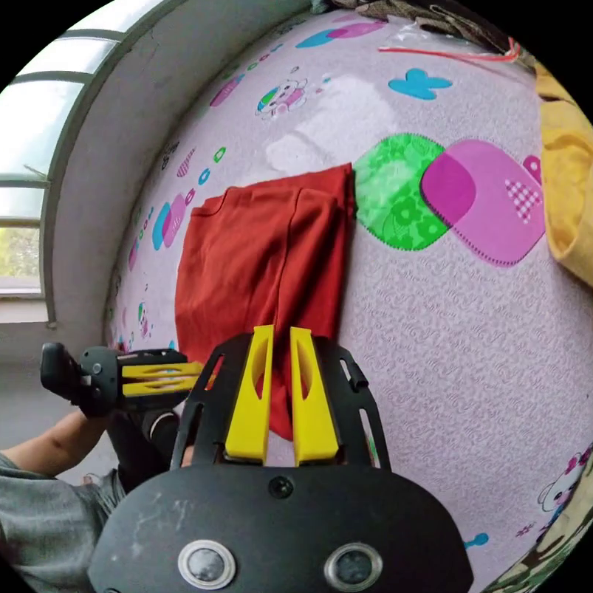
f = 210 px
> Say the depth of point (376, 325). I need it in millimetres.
175 mm
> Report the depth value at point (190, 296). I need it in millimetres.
289 mm
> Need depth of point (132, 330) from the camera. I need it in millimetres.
592 mm
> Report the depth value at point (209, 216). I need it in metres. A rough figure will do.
0.30 m
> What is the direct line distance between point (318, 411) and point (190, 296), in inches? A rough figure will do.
11 in
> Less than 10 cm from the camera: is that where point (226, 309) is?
no
